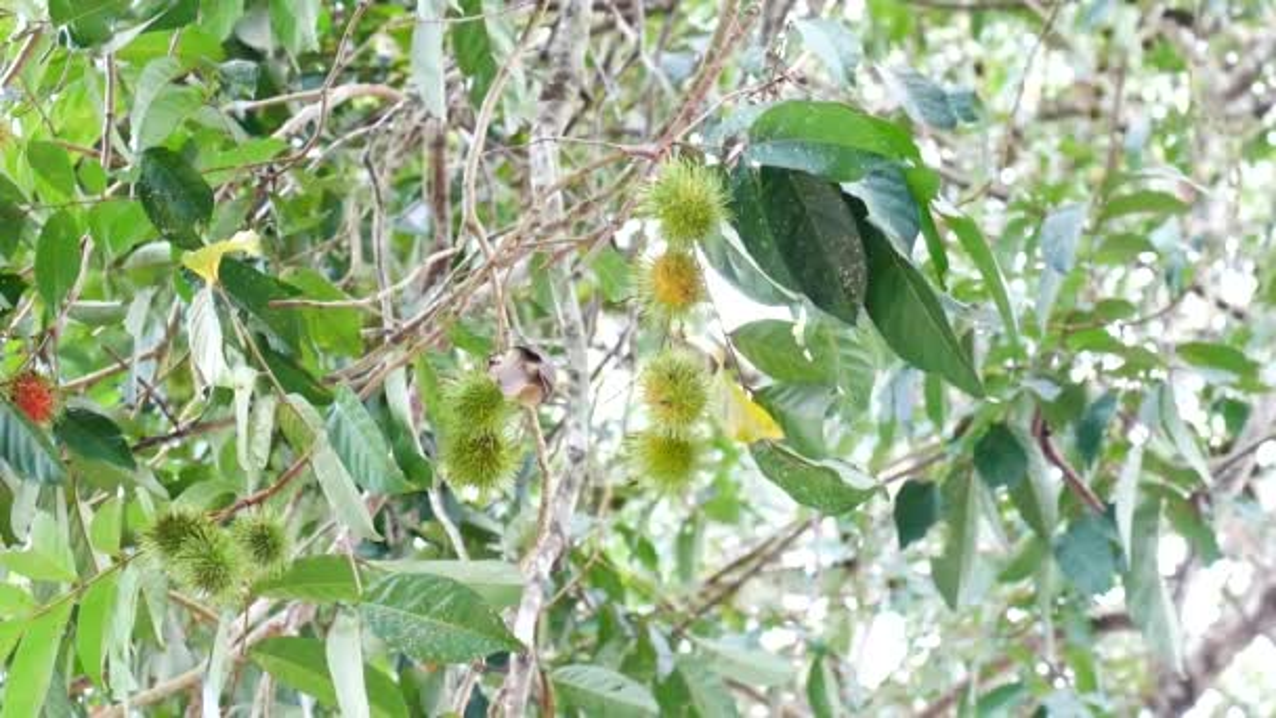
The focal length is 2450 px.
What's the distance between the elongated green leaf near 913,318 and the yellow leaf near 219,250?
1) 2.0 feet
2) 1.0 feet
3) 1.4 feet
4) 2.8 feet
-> 3
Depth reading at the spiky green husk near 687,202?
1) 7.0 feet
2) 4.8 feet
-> 2
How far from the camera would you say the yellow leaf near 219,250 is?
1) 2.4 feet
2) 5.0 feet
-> 2
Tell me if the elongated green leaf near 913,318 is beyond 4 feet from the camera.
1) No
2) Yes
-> 2
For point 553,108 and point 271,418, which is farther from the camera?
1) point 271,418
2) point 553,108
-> 2
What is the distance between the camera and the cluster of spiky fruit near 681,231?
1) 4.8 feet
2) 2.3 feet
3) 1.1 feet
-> 1
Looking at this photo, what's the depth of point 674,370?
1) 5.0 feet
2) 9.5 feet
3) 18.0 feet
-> 1
